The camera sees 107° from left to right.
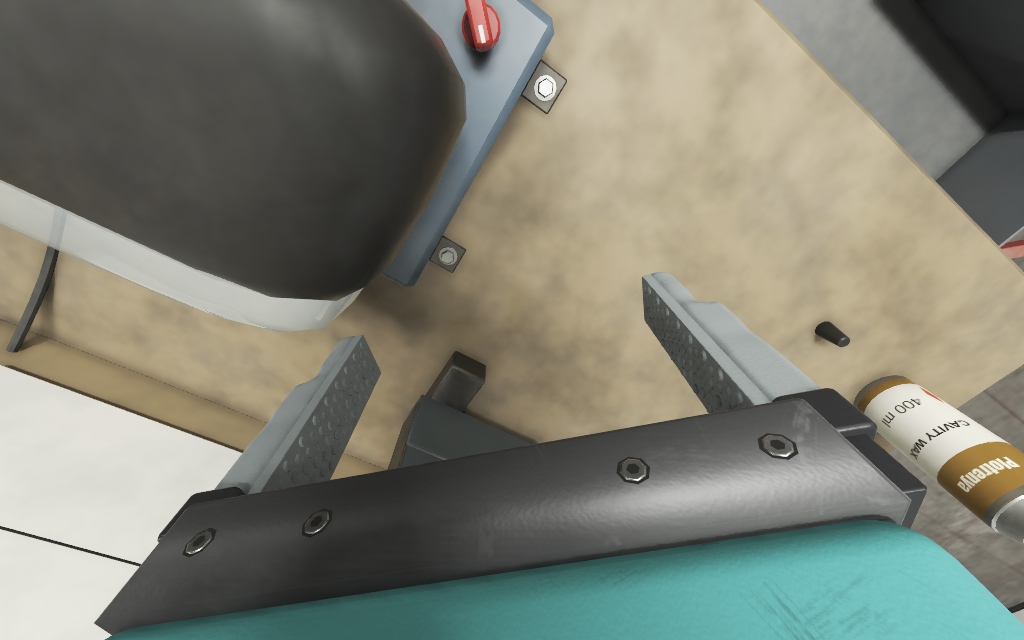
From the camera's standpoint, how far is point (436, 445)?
355 millimetres

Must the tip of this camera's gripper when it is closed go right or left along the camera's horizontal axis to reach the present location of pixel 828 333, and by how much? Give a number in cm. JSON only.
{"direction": "right", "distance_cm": 32.8}

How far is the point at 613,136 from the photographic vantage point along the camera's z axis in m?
0.31

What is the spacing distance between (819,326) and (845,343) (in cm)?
2.8

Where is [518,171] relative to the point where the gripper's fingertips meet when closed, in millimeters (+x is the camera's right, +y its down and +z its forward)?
(9, -131, 173)

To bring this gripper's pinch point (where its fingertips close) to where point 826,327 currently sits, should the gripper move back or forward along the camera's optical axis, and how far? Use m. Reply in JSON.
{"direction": "forward", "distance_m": 0.241}

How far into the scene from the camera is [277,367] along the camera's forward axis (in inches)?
16.46

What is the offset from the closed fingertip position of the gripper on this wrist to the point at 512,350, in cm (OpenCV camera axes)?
(0.4, 3.0, 25.9)

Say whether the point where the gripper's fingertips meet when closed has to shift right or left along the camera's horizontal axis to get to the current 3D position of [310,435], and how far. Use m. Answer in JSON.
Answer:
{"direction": "left", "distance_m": 0.054}

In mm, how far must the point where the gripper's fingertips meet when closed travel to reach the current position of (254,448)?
89

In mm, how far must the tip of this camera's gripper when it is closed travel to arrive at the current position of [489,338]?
253

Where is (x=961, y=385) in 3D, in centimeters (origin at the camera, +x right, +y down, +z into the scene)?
(52.6, 7.7, 44.4)

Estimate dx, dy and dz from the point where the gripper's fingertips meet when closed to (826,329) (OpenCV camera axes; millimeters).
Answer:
(329, 7, 239)

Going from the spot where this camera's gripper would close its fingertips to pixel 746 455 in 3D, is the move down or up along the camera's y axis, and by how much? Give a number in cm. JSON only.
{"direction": "down", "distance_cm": 1.7}

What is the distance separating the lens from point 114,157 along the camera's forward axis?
0.13 m

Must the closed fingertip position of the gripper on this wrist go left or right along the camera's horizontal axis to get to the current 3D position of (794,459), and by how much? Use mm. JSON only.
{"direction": "right", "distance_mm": 42}

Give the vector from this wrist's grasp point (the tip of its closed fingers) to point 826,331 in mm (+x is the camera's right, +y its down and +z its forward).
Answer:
(328, 9, 239)

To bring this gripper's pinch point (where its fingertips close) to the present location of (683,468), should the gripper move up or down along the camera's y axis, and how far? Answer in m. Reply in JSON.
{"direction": "down", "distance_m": 0.019}
